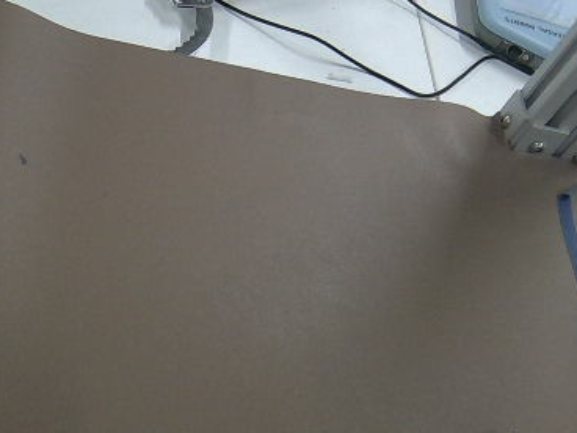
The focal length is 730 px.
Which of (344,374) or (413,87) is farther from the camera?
(413,87)

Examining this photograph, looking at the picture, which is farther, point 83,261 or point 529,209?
point 529,209

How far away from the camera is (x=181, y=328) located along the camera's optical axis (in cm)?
33.0

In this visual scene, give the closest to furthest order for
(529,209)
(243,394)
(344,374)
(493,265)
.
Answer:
(243,394) < (344,374) < (493,265) < (529,209)

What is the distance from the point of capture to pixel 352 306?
37.0 cm

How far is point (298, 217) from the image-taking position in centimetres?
39.5

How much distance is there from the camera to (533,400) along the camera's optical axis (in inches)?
14.64

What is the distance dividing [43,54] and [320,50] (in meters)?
0.312

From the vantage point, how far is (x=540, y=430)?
36.2 cm

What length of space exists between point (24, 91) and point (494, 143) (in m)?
0.290

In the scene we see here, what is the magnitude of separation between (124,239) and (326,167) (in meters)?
0.132

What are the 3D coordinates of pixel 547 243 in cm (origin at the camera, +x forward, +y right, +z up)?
(44.5, 15.1, -1.7)

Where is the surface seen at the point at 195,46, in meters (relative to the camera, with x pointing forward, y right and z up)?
(0.592, -0.075, 0.136)

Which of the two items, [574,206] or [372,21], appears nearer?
[574,206]

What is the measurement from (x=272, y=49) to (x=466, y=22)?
0.754ft

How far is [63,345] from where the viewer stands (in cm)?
30.5

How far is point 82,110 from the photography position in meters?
0.390

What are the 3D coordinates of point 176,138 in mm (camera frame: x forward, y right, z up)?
(400, -61, 42)

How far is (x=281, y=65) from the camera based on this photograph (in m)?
0.637

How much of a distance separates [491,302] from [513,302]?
0.046ft

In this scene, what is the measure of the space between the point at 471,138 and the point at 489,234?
75 millimetres

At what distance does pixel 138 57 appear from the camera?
0.429m

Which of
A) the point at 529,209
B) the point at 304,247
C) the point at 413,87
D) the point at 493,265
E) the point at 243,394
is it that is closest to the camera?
the point at 243,394
